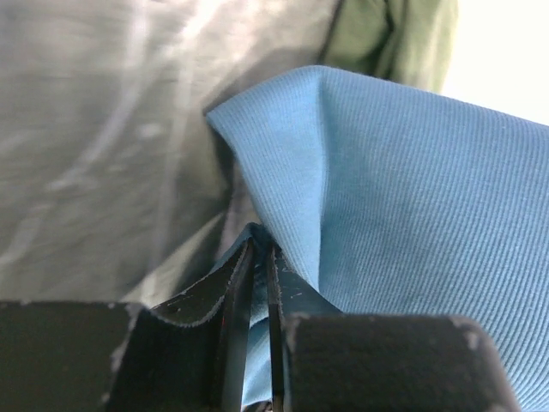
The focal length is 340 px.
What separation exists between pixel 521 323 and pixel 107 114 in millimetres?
151

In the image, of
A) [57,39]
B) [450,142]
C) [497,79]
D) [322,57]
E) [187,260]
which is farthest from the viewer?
[497,79]

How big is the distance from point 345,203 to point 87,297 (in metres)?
0.104

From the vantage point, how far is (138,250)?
0.126 metres

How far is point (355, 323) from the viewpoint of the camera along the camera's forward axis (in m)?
0.033

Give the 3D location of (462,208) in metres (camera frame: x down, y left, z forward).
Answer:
(0.000, -0.072, 0.127)

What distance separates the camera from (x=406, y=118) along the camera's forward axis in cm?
13.5

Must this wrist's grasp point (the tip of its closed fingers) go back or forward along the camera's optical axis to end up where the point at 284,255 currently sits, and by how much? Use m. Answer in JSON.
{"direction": "back", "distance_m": 0.025}

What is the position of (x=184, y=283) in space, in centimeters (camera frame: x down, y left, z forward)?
(3.7, 4.3, 16.4)

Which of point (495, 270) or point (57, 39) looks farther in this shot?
point (495, 270)

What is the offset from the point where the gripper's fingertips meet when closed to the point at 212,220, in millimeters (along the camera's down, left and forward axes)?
(-12, 23, 11)

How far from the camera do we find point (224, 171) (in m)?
0.150

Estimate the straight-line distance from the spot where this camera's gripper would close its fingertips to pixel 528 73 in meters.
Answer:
0.409

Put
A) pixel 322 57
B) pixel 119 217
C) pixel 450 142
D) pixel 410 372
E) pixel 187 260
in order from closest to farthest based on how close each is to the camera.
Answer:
pixel 410 372 < pixel 119 217 < pixel 450 142 < pixel 187 260 < pixel 322 57

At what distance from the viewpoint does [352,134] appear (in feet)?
0.458

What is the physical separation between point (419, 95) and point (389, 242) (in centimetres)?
6.1

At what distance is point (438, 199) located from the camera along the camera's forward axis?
0.129m

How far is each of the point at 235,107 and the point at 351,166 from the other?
0.054 metres

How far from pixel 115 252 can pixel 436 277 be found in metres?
0.118

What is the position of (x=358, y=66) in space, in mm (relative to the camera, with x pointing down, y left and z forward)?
(-74, -45, 175)

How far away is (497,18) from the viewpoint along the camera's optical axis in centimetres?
36.8

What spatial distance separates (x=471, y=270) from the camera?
123 millimetres

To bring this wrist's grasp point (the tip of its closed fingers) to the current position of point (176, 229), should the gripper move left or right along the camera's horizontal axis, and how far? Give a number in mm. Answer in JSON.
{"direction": "left", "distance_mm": 34}

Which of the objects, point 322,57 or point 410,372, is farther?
point 322,57

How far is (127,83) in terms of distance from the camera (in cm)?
9.3

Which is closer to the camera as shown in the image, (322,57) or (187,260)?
(187,260)

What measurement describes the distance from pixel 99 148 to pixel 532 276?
151 mm
